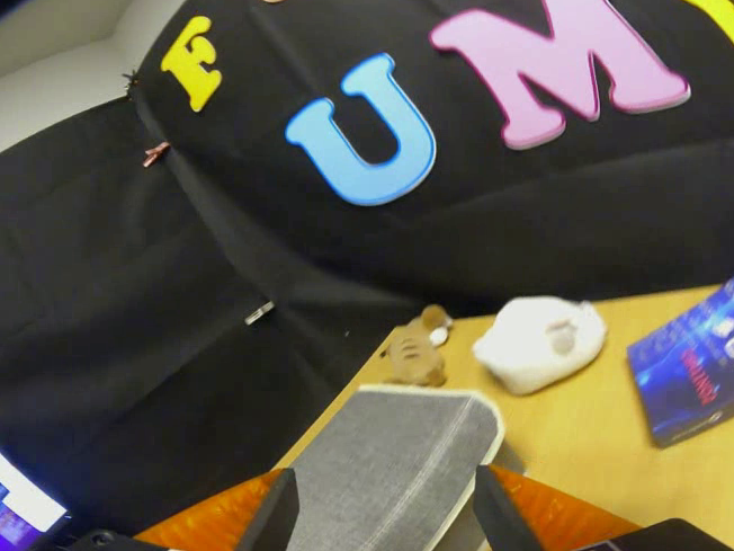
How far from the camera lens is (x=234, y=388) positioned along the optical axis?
982mm

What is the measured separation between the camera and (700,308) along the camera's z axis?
1.090 ft

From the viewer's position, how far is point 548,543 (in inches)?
2.59

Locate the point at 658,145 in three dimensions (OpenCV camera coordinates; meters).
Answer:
(0.461, -0.268, 0.426)

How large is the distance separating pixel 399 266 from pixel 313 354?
47.3 cm

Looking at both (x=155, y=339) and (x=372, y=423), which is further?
(x=155, y=339)

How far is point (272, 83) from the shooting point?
737 mm

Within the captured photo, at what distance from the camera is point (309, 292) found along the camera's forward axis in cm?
110.8

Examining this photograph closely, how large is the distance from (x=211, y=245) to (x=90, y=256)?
399mm

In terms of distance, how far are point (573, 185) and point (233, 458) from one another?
113.0cm

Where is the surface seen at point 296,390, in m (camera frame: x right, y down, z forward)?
(-0.223, 0.403, 1.081)

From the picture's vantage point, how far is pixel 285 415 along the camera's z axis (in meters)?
1.03

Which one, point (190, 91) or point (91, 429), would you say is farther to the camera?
point (190, 91)

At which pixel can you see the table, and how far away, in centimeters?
(670, 467), 23.8 centimeters

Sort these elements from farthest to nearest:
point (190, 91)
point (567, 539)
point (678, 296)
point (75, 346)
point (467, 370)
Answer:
point (190, 91), point (75, 346), point (467, 370), point (678, 296), point (567, 539)

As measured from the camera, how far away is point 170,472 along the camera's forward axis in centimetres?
77.3

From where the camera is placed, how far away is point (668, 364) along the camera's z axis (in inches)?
12.69

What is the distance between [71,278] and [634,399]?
1.29 metres
